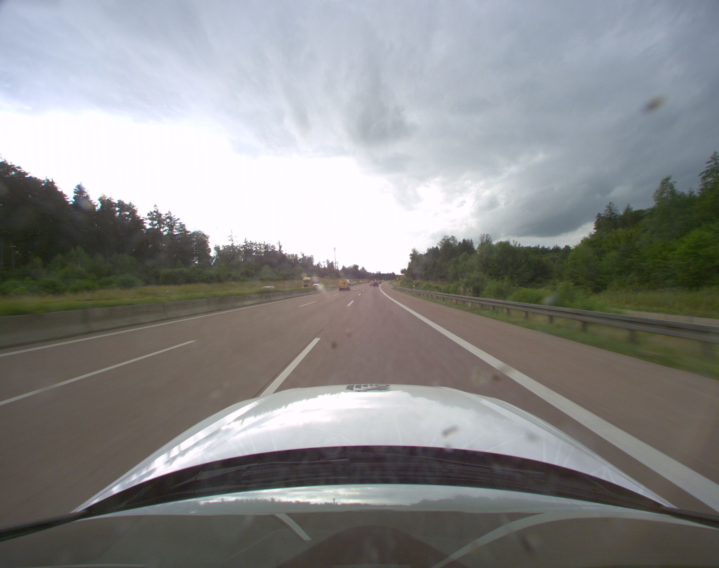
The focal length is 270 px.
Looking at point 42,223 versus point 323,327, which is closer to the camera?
point 323,327

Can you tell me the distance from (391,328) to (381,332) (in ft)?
2.39

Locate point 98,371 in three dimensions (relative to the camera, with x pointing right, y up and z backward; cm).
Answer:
(-486, -161, -490)

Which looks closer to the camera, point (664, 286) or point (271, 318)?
point (271, 318)

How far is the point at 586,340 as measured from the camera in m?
6.61

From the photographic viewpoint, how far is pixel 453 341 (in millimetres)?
6923

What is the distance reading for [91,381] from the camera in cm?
437

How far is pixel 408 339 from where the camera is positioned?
7190 mm

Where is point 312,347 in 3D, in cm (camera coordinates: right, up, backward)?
(-128, -157, -658)

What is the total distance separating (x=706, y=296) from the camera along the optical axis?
23.0m

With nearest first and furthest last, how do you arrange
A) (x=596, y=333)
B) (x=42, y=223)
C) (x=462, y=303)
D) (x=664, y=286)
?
(x=596, y=333) → (x=462, y=303) → (x=664, y=286) → (x=42, y=223)

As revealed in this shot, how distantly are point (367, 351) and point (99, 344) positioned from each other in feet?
24.0

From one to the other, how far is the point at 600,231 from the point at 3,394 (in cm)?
7743

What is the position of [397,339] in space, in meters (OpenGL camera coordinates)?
(0.89, -1.55, -7.34)

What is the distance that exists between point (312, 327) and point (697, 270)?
3853 cm

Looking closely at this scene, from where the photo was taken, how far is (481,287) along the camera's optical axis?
20577 mm

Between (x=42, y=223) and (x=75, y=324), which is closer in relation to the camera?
(x=75, y=324)

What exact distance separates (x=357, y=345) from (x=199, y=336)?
5136 millimetres

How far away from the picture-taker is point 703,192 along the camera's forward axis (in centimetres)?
3761

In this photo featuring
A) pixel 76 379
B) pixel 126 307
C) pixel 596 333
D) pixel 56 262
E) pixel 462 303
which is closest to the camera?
pixel 76 379

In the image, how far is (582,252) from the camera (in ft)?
127

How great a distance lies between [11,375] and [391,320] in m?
9.82

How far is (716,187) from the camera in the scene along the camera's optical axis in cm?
3642
